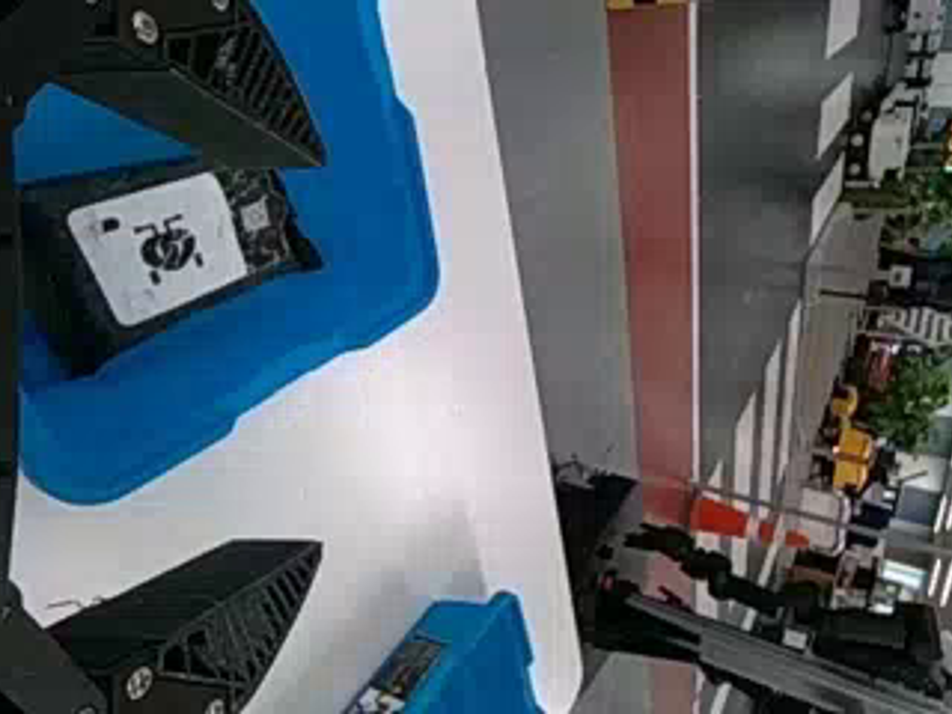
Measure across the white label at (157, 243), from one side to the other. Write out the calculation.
Real size ≈ 5.4 cm
Edges: (140, 192), (178, 305)
Apparent size = √((178 - 140)² + (305 - 192)²) = 119 px
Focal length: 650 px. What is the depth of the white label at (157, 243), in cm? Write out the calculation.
Depth = focal length · real size / apparent size = 650 · 5.4 / 119 = 29.5 cm
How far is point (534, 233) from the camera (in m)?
2.085
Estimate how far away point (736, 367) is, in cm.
477.6
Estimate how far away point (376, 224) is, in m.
0.398
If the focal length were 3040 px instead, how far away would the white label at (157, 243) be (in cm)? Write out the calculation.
Depth = focal length · real size / apparent size = 3040 · 5.4 / 119 = 137.9 cm
